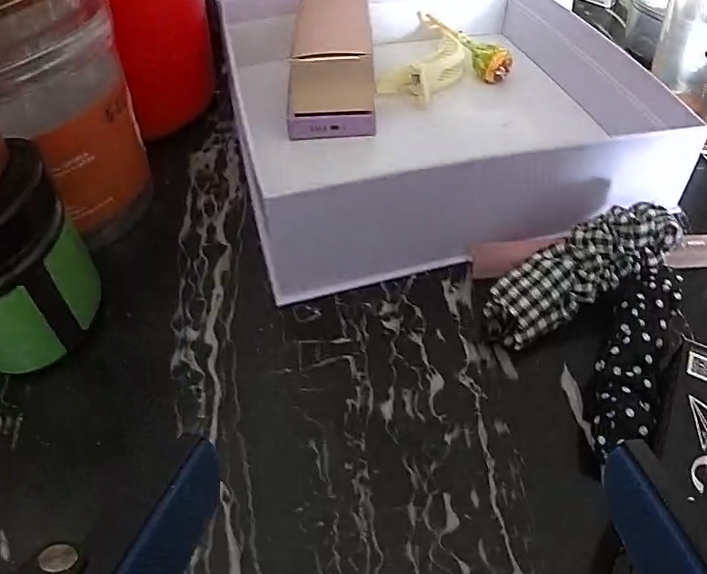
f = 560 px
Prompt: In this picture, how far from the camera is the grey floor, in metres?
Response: not in view

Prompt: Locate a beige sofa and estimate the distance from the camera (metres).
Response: not in this picture

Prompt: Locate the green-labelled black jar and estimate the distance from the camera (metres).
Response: 14,293, 0.185 m

